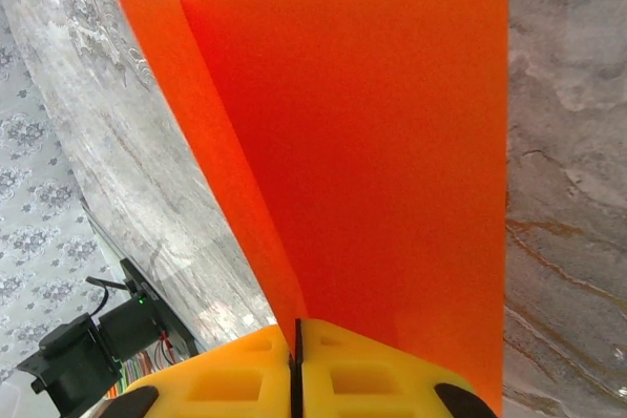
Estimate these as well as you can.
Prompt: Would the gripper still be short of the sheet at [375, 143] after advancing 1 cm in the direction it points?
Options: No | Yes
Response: Yes

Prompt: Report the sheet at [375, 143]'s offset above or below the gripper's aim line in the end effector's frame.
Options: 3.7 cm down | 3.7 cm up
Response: 3.7 cm up

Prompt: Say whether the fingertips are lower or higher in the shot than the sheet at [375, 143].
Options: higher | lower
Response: lower

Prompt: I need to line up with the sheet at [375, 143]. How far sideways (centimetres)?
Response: 2.0 cm right

